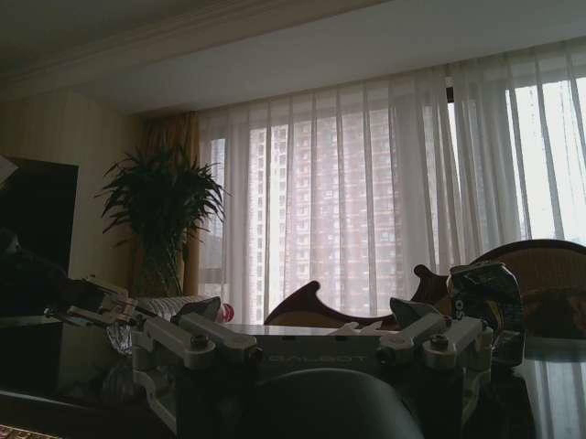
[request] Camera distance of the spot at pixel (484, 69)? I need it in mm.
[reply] 2316mm.
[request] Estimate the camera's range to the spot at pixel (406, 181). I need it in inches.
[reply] 92.6in.
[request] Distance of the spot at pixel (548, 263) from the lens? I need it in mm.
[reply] 1471mm.
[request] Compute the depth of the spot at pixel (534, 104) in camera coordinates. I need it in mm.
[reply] 2180mm.
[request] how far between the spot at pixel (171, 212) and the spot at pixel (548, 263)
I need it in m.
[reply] 1.868m.
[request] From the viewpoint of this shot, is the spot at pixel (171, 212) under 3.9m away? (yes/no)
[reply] Yes.
